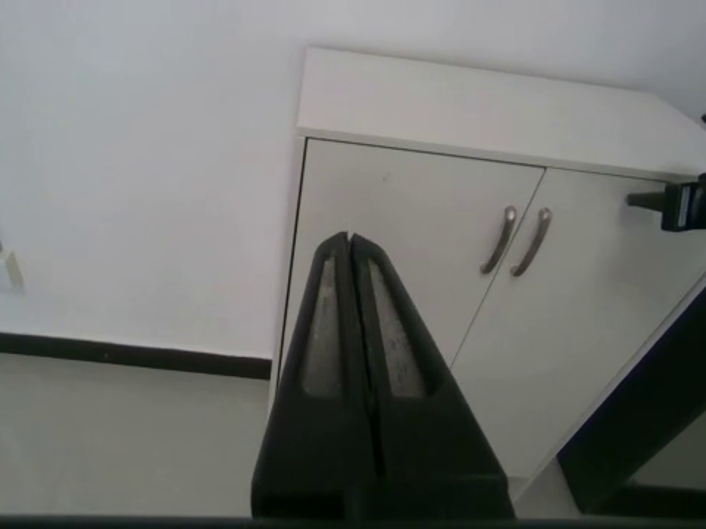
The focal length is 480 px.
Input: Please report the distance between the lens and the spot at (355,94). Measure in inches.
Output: About 13.4 inches.
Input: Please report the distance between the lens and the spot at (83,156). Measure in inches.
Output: About 18.9 inches.
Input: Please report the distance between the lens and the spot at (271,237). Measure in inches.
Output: About 22.1 inches.
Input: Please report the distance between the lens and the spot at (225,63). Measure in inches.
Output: About 17.2 inches.
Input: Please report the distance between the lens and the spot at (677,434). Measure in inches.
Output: About 20.3 inches.
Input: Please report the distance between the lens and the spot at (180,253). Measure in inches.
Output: About 22.3 inches.
